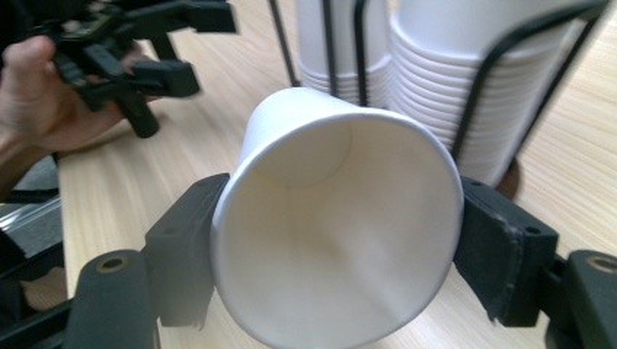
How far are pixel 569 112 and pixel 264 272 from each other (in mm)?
271

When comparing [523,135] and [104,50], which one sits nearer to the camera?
[523,135]

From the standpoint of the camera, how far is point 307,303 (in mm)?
91

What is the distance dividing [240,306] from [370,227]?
0.185 feet

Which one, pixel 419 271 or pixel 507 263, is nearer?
pixel 507 263

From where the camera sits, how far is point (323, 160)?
0.520ft

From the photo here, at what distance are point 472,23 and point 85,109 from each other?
28.8 centimetres

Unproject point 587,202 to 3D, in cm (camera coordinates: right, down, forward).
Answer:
(17.2, 1.8, 19.3)

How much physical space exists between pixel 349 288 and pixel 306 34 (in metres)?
0.176

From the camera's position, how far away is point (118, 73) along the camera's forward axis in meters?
0.192

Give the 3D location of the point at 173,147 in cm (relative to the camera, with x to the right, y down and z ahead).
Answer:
(-12.3, -2.4, 28.9)

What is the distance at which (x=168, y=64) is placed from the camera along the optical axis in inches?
7.48

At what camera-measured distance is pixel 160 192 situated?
0.839 feet

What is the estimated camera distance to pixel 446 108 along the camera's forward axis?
145mm

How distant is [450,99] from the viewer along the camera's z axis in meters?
0.141

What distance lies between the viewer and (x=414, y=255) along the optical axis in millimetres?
94

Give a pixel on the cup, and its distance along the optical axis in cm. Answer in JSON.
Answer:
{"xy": [338, 233], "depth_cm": 12.5}

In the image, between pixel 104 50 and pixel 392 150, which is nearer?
pixel 392 150
